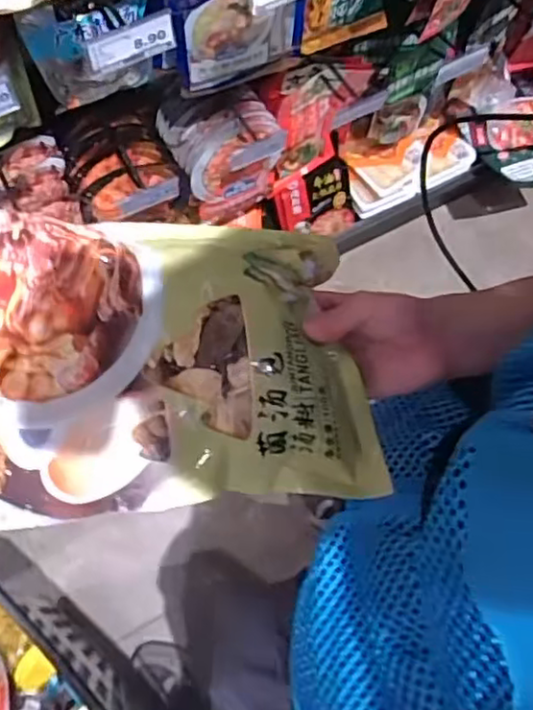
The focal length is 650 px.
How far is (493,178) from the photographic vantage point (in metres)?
1.60

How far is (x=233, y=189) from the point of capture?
1161mm

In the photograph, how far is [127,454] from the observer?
402 millimetres

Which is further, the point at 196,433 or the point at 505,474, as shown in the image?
the point at 196,433

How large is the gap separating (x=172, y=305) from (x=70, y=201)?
2.301 ft

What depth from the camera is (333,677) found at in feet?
1.74

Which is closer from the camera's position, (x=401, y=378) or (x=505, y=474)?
(x=505, y=474)

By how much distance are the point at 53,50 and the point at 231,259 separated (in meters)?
0.53

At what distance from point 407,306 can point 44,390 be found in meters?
0.26

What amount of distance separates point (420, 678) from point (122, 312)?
0.29m

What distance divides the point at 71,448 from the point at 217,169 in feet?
2.57

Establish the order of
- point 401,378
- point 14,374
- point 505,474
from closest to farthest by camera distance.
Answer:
point 505,474 < point 14,374 < point 401,378

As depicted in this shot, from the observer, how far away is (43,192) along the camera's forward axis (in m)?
1.03

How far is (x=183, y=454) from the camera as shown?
413mm

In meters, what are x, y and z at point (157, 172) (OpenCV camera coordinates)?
(-0.179, -0.301, 1.019)

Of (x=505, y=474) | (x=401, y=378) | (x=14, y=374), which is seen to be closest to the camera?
(x=505, y=474)

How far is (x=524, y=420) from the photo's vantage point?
0.36 metres

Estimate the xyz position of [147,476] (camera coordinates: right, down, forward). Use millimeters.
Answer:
(-74, 70, 408)

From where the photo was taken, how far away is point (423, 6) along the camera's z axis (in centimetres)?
103.6

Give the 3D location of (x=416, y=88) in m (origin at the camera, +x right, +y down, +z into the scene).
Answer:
(0.286, -0.515, 1.230)

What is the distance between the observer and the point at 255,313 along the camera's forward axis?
16.78 inches

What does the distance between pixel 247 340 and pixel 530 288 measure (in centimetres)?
21.2
